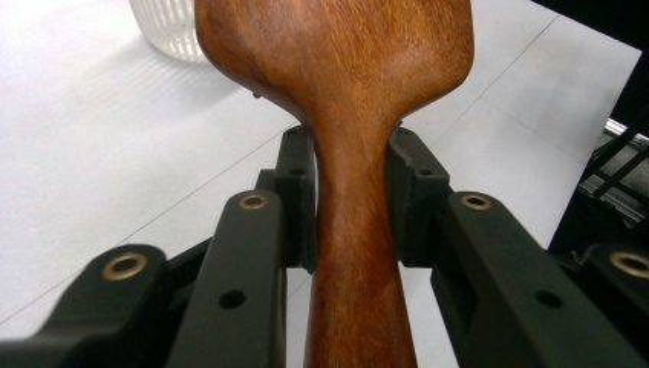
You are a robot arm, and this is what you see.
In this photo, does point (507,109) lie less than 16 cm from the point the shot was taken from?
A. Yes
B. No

B

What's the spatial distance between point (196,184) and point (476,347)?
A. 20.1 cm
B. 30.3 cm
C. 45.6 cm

A

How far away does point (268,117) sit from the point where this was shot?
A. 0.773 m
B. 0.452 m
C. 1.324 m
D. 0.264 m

D

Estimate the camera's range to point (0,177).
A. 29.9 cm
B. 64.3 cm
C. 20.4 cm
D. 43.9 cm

C

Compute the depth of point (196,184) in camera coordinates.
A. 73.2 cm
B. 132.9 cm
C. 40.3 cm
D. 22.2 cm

D

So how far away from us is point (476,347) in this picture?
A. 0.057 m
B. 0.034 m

A

